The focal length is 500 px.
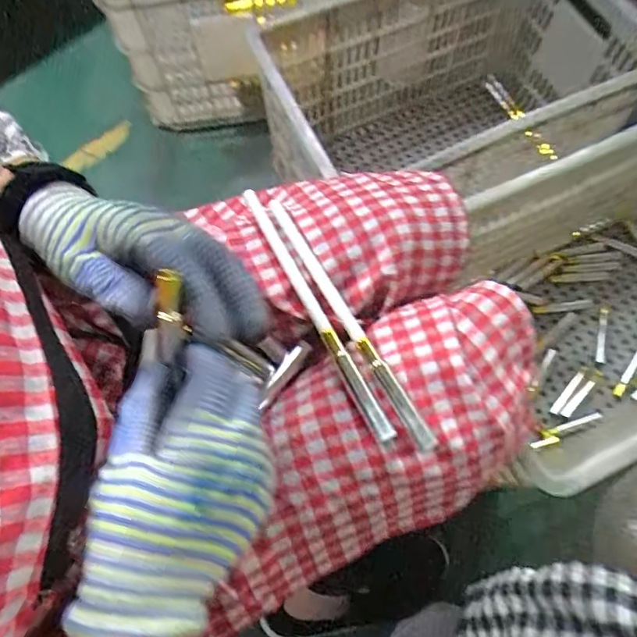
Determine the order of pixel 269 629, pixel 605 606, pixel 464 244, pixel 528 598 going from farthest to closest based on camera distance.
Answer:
pixel 269 629 > pixel 464 244 > pixel 528 598 > pixel 605 606

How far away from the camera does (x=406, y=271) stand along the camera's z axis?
0.397 metres

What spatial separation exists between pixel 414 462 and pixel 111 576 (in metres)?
0.206

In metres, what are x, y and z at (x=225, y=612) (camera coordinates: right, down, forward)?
(-0.063, 0.198, 0.334)

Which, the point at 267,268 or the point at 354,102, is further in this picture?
the point at 354,102

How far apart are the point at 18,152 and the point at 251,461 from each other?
0.254m

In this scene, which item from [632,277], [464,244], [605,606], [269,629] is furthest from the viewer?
[632,277]

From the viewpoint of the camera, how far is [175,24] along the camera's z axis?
0.758m

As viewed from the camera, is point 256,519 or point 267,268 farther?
point 267,268

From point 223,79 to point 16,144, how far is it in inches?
22.26

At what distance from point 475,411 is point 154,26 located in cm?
71.2

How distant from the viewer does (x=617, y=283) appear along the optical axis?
77.3cm

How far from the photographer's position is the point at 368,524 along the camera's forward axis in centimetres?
36.0

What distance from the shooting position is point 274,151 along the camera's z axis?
0.856 metres

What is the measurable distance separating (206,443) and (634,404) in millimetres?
690

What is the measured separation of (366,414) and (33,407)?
0.658 feet

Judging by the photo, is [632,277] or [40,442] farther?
[632,277]

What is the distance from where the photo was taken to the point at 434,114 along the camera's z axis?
85.4 centimetres

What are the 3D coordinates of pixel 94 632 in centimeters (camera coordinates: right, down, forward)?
(-9.3, 13.1, 20.7)

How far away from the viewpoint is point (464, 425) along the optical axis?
35.3 centimetres

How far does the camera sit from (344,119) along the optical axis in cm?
92.8

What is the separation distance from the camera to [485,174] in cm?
65.5

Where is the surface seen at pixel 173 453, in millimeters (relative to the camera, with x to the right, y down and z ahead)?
(-65, 61, 222)
